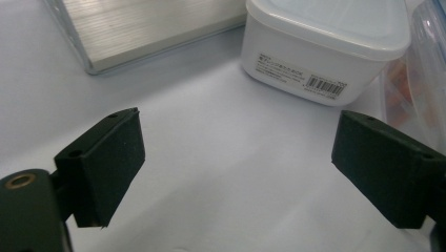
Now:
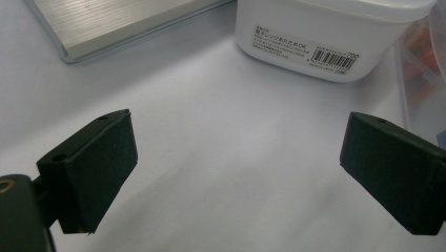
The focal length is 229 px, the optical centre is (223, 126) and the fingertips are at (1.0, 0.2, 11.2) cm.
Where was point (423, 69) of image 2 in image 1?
[401, 99]
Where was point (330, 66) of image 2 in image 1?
[322, 92]
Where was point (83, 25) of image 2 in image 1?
[107, 42]
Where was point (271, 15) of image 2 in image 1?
[274, 45]
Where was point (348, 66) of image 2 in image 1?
[338, 93]
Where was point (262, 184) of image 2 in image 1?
[260, 190]
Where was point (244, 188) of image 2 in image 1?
[244, 193]
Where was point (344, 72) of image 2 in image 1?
[334, 98]
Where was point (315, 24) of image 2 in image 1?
[310, 56]
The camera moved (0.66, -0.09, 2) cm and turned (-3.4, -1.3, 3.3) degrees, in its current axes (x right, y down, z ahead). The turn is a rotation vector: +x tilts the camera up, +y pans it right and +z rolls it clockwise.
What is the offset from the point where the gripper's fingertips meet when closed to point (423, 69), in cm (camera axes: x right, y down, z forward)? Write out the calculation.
In image 1: (401, 99)
Lens distortion: small
With the camera's turn undone = (401, 99) rotated by (3.4, 1.3, -3.3) degrees = (409, 74)
Shift in x = 409 - 423 = -14 px
Pixels from centre = 409 - 223 = 186 px
Depth = (focal length * move right - pixels from centre * move ahead) / shift = (229 * 0.66 - 186 * 2) / (-14) = (151.14 - 372) / (-14) = -220.86 / (-14) = 15.8 cm
Right of the camera: about 14.0 cm
Down from the camera: about -3.9 cm
From the fingertips = (right, down, depth) - fingertips = (14.0, -3.9, 15.8) - (1.0, 0.2, 11.2) = (13.0, -4.1, 4.6) cm
Between the fingers? no
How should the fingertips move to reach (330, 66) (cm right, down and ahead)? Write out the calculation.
In image 1: (322, 92)
Lens distortion: small
With the camera's turn undone = (322, 92) rotated by (3.4, 1.3, -3.3) degrees = (327, 72)
Shift in y = 72 - 66 = 6 px, too small to triangulate
Depth by eye: about 16.1 cm
Right of the camera = (x - centre x) * depth / focal length = (330 - 223) * 16.1 / 229 = 7.5 cm
Down from the camera = (y - centre y) * depth / focal length = (66 - 126) * 16.1 / 229 = -4.2 cm
From the fingertips = (right, down, depth) - fingertips = (7.5, -4.2, 16.1) - (1.0, 0.2, 11.2) = (6.5, -4.4, 4.9) cm
Between the fingers? no
